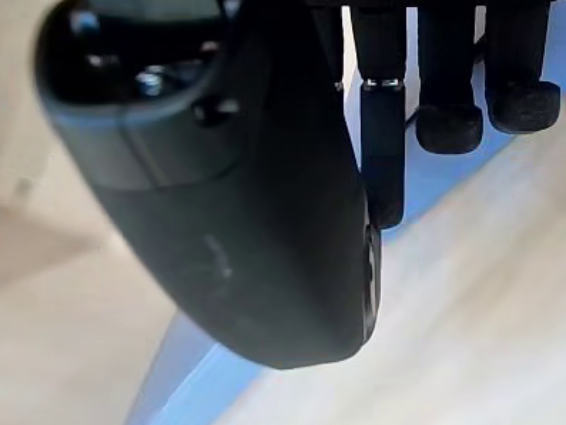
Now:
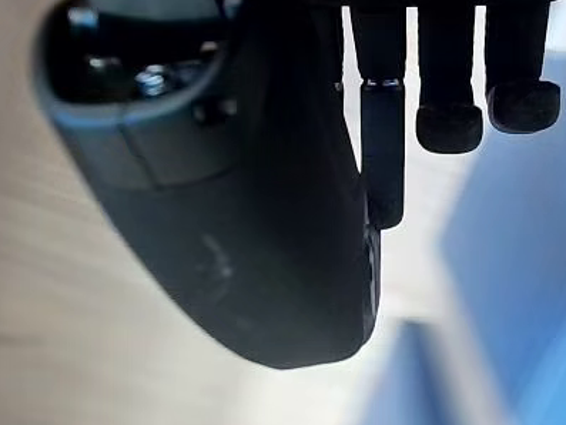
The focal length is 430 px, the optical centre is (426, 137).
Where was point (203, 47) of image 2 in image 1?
on the gripper
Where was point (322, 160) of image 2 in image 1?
on the gripper
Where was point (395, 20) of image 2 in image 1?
on the gripper
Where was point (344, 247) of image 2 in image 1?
on the gripper
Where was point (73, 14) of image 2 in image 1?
on the gripper
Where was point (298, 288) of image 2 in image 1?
on the gripper
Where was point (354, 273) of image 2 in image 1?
on the gripper
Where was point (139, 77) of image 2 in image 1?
on the gripper
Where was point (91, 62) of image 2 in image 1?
on the gripper
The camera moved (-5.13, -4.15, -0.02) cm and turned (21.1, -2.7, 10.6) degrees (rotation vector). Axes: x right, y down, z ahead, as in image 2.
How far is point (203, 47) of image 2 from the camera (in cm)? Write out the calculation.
Match in image 1: it moves with the camera, so can't triangulate
Depth by eye ≈ 5.0 cm
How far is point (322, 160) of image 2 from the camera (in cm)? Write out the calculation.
Match in image 1: it moves with the camera, so can't triangulate
Depth by eye ≈ 6.2 cm
